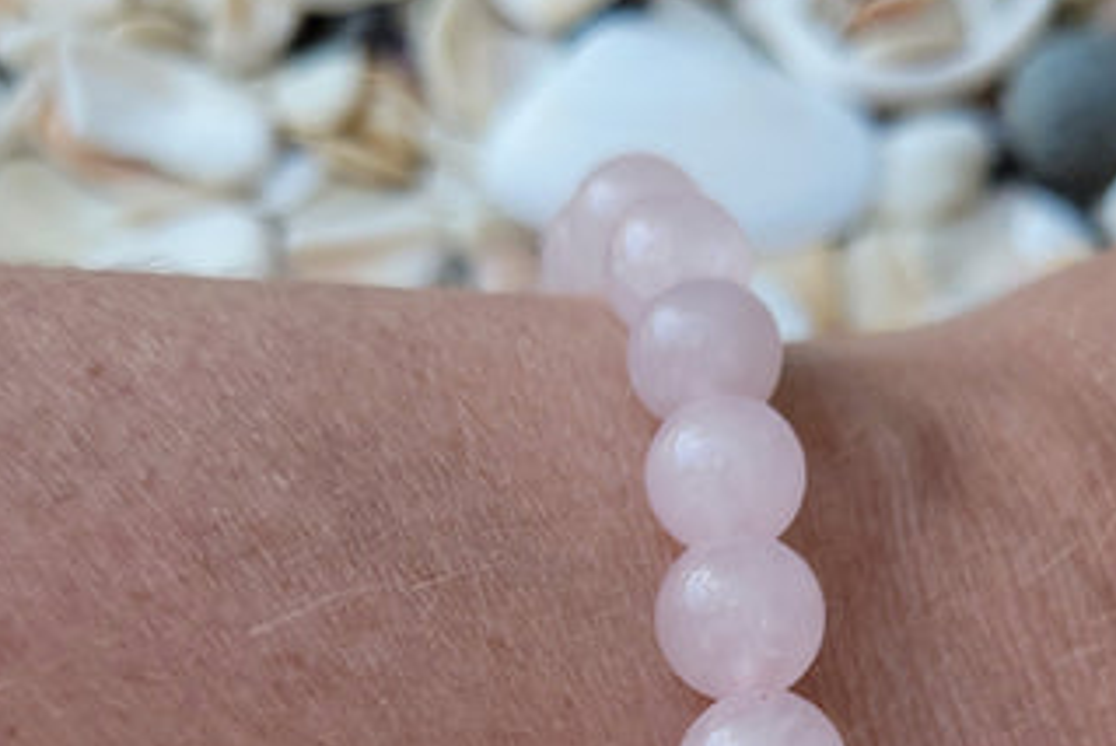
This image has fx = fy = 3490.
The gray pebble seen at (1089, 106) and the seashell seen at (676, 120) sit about 3.0 cm from each other.
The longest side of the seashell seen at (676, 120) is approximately 2.6 cm.
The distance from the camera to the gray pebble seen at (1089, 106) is 25.2 cm.
